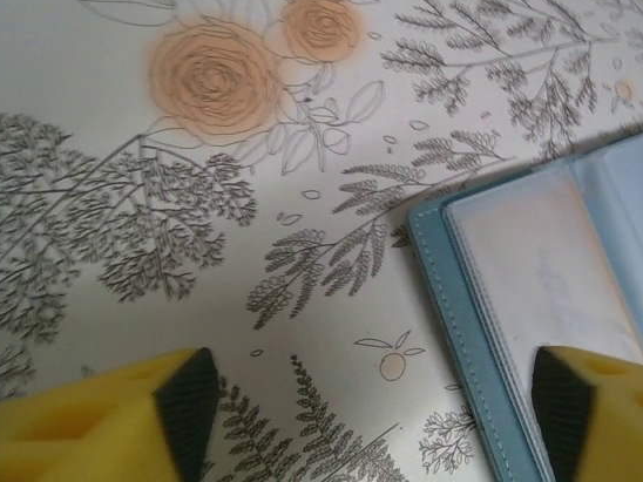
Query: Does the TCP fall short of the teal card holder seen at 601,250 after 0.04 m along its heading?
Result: yes
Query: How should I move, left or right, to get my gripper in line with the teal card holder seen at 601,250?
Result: right
